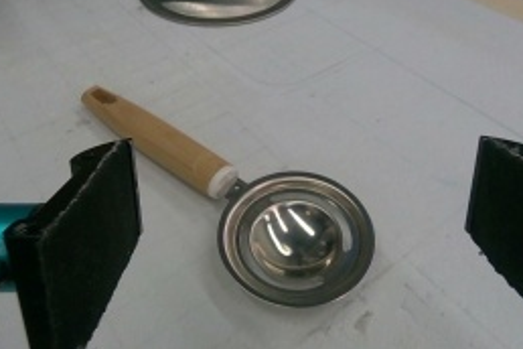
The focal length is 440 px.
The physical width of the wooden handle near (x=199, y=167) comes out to 2.0 cm.
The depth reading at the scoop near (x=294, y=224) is 21.3 cm.
